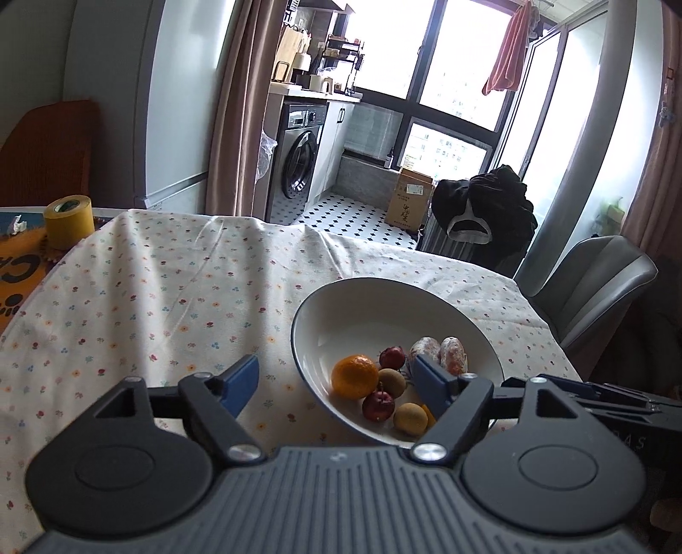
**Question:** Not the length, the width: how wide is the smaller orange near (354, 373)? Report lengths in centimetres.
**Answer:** 3.7 centimetres.

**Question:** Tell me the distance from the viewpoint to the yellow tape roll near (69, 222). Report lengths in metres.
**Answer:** 0.305 metres.

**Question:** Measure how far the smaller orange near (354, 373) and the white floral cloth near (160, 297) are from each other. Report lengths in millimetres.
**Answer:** 216 millimetres.

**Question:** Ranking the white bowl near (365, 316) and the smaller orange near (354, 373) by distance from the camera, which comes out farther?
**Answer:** The white bowl.

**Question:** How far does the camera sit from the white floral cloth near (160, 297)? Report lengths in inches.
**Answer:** 11.8 inches.

